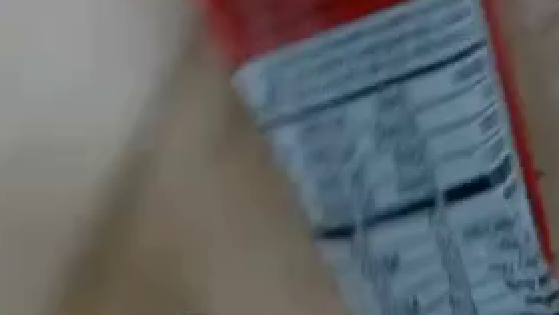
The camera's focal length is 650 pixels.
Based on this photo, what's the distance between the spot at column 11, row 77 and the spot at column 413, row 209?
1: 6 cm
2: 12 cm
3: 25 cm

1

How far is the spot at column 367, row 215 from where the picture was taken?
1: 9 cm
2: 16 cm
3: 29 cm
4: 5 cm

1

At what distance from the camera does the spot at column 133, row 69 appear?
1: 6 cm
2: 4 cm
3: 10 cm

3

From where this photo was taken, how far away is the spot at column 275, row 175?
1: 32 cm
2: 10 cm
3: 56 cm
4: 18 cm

2

